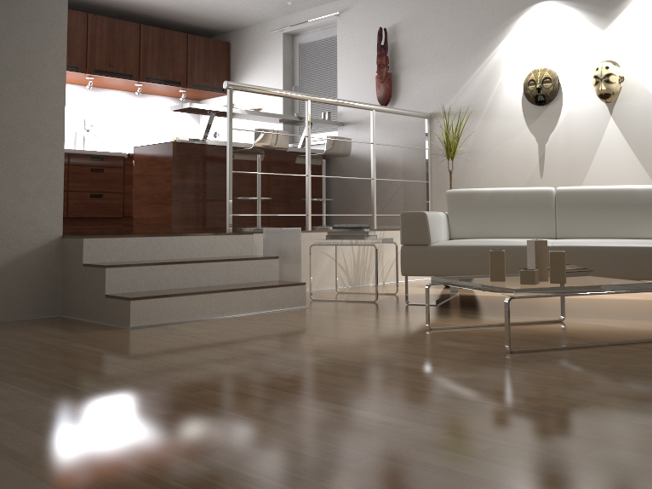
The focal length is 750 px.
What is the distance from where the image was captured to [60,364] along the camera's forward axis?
9.34 ft

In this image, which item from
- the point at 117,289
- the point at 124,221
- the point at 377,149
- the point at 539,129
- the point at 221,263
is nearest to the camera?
the point at 117,289

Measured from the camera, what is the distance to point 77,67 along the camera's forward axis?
7.42 m

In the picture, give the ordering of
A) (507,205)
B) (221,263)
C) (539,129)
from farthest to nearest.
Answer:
1. (539,129)
2. (507,205)
3. (221,263)

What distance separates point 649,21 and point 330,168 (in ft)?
11.1

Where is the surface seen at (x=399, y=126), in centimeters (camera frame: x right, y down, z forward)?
(70, -112, 698)

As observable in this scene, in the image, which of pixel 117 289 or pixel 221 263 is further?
pixel 221 263

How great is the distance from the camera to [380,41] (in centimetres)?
698

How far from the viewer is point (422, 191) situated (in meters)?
6.82

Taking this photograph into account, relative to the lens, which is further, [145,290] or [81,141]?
[81,141]

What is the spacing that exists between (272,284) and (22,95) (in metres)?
1.77

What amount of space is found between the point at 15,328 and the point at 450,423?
259 cm

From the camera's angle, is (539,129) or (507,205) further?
(539,129)

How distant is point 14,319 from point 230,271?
1205 mm

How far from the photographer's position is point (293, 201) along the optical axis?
286 inches

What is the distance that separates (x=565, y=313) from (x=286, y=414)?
8.42 ft

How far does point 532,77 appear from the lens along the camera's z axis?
5.94 m

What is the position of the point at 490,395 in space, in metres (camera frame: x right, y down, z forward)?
(0.49, 0.45, 2.30)

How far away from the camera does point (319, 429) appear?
1.95m

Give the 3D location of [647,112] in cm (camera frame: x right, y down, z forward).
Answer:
(234, -96, 535)

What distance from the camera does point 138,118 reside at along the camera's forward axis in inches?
340

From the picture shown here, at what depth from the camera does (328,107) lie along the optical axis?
7831 millimetres

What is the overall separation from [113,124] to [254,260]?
4499 millimetres
